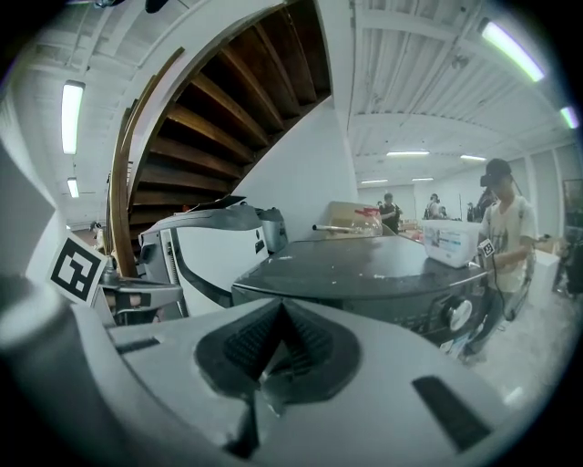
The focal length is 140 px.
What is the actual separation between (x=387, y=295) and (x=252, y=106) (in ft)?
5.096

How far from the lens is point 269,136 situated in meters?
1.460

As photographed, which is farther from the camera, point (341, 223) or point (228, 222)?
point (341, 223)

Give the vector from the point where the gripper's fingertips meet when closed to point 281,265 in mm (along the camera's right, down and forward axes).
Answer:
(-7, 43, 291)

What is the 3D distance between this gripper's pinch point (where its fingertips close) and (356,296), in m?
0.161

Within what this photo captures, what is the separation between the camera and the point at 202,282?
0.488 meters

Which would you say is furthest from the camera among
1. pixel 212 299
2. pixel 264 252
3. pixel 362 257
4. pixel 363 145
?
pixel 363 145

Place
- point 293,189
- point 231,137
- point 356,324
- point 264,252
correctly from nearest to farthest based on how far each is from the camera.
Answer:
point 356,324 < point 264,252 < point 231,137 < point 293,189

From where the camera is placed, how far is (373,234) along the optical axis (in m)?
0.834

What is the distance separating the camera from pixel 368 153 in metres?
2.964

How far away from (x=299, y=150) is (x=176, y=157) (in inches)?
50.26

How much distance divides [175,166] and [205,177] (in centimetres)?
38.1

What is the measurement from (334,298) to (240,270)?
433 mm

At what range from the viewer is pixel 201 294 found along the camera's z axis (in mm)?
485

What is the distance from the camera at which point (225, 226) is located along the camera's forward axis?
20.33 inches

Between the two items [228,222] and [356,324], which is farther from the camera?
[228,222]

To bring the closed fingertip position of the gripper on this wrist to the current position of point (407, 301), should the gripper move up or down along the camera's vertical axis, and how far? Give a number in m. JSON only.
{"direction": "down", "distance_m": 0.058}

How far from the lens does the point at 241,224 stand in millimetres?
584

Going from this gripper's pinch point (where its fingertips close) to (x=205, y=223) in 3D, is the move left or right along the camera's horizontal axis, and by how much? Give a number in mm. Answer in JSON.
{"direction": "left", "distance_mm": 310}

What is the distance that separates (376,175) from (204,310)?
5.201 metres

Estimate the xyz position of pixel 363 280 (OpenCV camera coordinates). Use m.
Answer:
(0.152, 0.093, 0.242)

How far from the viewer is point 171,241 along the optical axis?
47.6 centimetres

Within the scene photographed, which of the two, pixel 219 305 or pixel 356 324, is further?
pixel 219 305

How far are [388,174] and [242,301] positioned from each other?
5.267 m

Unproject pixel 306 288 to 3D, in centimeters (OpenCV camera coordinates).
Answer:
(3.8, 10.6, 25.1)

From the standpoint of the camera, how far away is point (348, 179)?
151.0cm

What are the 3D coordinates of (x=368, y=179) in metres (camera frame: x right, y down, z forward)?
(2.758, -1.824, 4.074)
